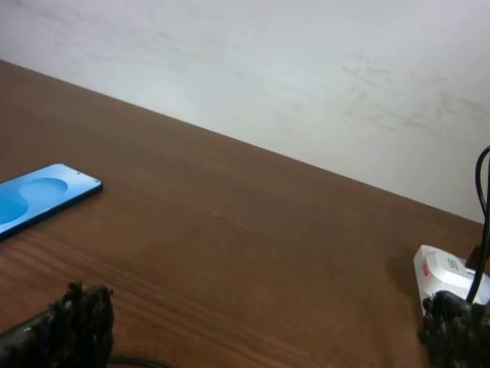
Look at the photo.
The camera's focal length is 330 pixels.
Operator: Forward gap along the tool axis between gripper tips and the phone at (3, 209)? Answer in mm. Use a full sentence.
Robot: The remaining forward travel before the fingers are even with the phone at (3, 209) is 210 millimetres.
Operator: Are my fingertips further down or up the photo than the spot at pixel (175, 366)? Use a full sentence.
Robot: In the photo, the fingertips appear further up.
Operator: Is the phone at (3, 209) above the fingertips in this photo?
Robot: Yes.
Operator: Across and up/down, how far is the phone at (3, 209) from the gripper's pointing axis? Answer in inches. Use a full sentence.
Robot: It's 11 inches to the left and 3 inches down in the gripper's frame.
